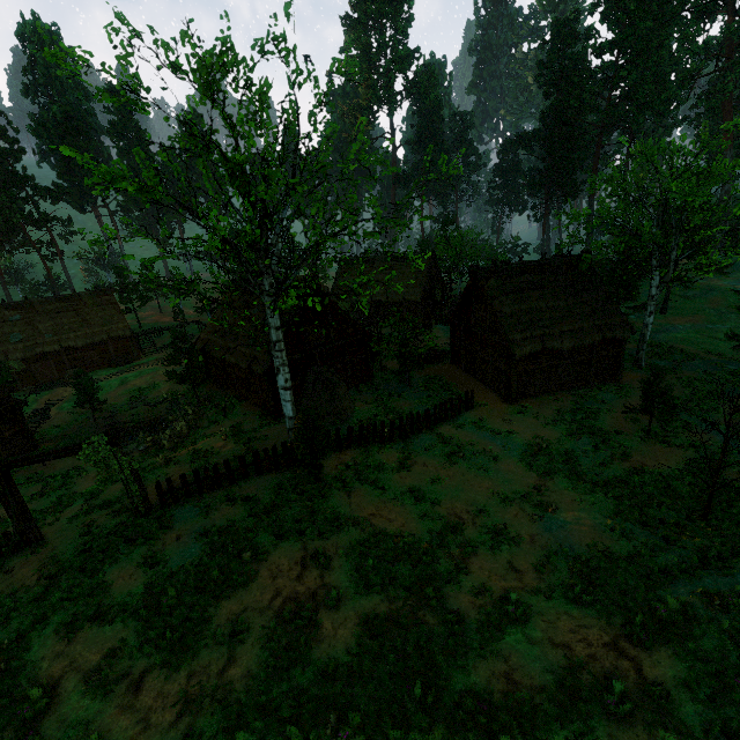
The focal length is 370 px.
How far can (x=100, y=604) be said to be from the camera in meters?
11.0

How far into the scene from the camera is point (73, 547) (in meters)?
13.4

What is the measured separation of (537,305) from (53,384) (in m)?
43.4

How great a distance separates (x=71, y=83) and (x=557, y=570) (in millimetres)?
92855

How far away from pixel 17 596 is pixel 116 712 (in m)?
6.40

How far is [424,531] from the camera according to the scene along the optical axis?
13.7 metres

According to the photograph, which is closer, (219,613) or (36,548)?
(219,613)

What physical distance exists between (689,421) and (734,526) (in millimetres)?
8286

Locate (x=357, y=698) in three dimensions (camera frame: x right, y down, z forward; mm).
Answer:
(-265, 7175, 8070)

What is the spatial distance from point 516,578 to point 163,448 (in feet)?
71.6

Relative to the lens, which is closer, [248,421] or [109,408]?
[248,421]

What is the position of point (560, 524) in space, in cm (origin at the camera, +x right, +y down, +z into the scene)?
(687, 558, 1337)

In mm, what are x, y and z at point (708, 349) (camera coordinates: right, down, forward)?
(26536, -1588, 29031)

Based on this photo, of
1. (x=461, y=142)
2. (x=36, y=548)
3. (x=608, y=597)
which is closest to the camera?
(x=608, y=597)

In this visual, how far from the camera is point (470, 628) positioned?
371 inches

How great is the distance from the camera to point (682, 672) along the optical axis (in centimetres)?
784

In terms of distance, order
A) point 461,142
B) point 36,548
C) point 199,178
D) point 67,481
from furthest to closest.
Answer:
1. point 199,178
2. point 461,142
3. point 67,481
4. point 36,548

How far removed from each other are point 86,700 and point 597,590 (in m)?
13.3

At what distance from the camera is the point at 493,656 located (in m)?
8.68

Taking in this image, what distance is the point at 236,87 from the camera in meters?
12.4

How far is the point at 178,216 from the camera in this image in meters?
73.3

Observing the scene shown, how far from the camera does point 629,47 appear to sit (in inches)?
2030

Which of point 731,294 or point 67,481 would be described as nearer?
point 67,481
